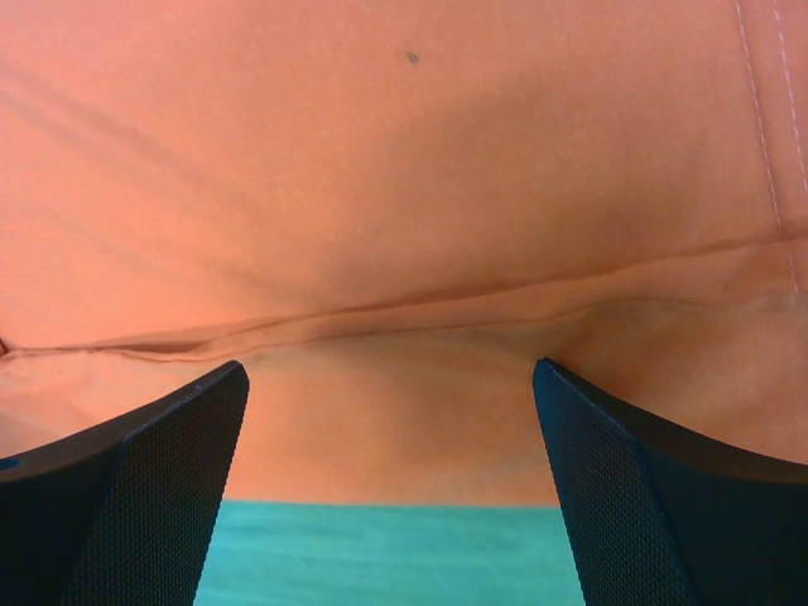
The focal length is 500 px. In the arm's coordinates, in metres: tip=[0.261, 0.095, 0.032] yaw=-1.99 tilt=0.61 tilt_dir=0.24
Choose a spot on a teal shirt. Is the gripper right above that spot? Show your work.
Teal shirt: pixel (279, 554)
Where the gripper would land: (412, 343)
Error right in the picture: about -0.073 m
Error up in the picture: about -0.132 m
Picture right, in the arm's axes = (cos(yaw), sin(yaw)) = (cos(-1.99), sin(-1.99)) = (-0.407, -0.913)
Picture up, in the arm's axes = (-sin(yaw), cos(yaw)) = (0.913, -0.407)
Move = error right * picture right + error up * picture up = -0.073 * (-0.407, -0.913) + (-0.132) * (0.913, -0.407) = (-0.091, 0.120) m
Target = tip + move = (0.261, 0.095) + (-0.091, 0.120) = (0.170, 0.215) m
Length of the move = sqrt((-0.091)^2 + 0.120^2) = 0.151 m
Lined up (within 0.02 m)? 0.151 >= 0.02, so no
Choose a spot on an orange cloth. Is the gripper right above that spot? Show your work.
Orange cloth: pixel (388, 202)
Where the gripper would land: (412, 343)
Error right in the picture: about -0.007 m
Error up in the picture: about 0.047 m
Picture right, in the arm's axes = (cos(yaw), sin(yaw)) = (cos(-1.99), sin(-1.99)) = (-0.407, -0.913)
Picture up, in the arm's axes = (-sin(yaw), cos(yaw)) = (0.913, -0.407)
Move = error right * picture right + error up * picture up = -0.007 * (-0.407, -0.913) + 0.047 * (0.913, -0.407) = (0.046, -0.013) m
Target = tip + move = (0.261, 0.095) + (0.046, -0.013) = (0.307, 0.082) m
Length of the move = sqrt(0.046^2 + (-0.013)^2) = 0.048 m
Lined up (within 0.02 m)? 0.048 >= 0.02, so no
